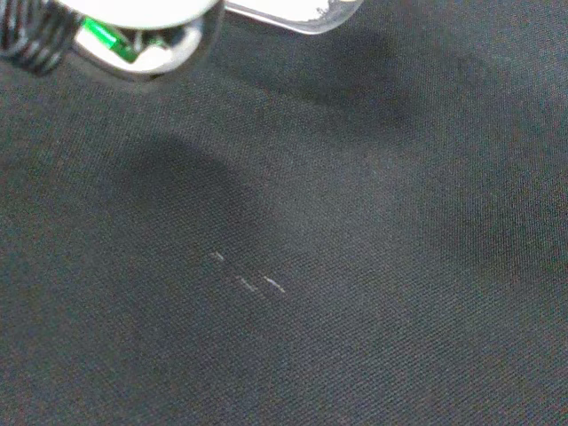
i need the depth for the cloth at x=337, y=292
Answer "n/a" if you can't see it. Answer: approx. 0.131 meters
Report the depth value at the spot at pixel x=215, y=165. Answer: approx. 0.138 meters
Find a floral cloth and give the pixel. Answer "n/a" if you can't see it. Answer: n/a
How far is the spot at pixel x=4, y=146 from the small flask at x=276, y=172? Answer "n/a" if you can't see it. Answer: n/a
